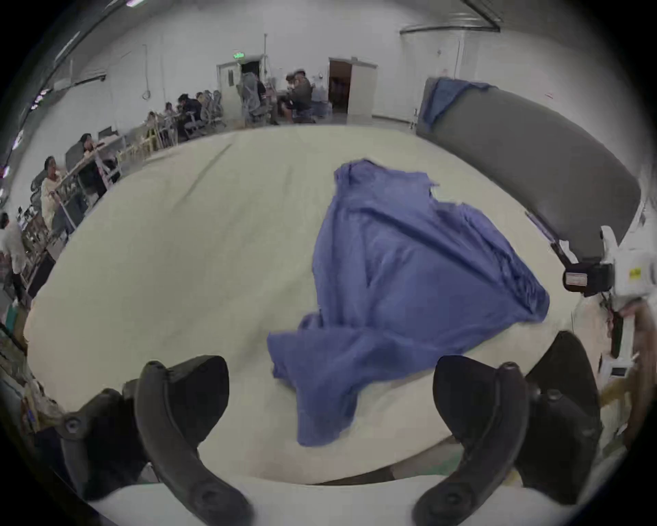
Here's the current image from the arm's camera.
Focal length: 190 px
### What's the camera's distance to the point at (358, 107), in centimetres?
Estimated at 538.2 cm.

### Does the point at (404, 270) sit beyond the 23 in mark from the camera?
no

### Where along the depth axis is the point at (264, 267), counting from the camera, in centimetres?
27.4 cm, roughly.

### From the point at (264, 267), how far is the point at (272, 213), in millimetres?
The distance is about 135 mm.

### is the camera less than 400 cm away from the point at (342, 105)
no

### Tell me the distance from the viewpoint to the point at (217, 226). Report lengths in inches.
The depth is 12.9 in.

